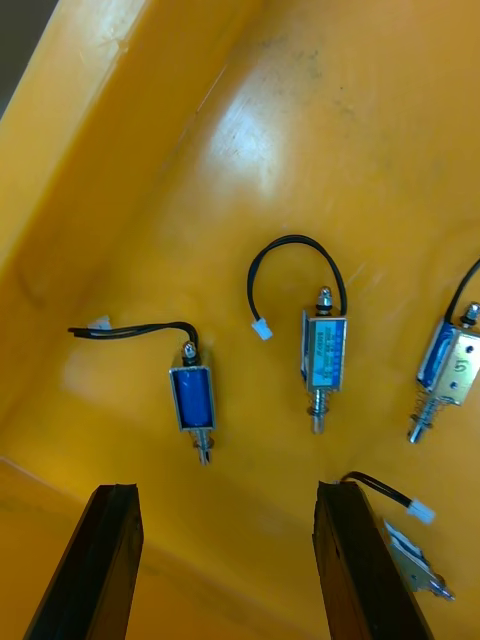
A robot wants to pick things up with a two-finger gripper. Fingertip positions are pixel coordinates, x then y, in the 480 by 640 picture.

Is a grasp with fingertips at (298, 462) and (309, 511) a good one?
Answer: No

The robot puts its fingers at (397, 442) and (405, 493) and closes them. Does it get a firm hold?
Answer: Yes

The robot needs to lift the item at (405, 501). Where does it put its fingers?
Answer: [[371, 443], [391, 501]]

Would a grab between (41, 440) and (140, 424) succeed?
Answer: No

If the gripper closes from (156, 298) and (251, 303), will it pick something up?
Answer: No

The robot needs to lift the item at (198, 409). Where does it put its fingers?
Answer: [[154, 405], [244, 400]]

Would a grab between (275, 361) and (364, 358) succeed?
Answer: Yes

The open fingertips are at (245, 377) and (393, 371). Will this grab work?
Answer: Yes

